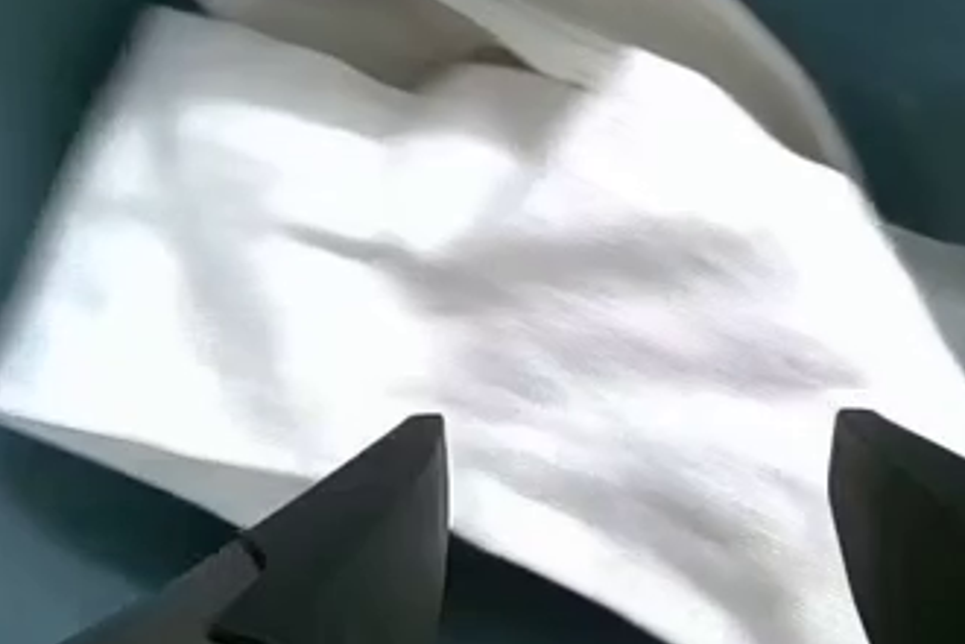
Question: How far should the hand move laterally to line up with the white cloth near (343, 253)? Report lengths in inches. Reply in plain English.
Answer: Compared with the fingertips, the white cloth near (343, 253) sits off to the side by 1.9 in to the left.

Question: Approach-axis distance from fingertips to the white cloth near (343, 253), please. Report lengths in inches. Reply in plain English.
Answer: Depth-wise, along the approach, the white cloth near (343, 253) lies in front of the fingers by 2.4 in.

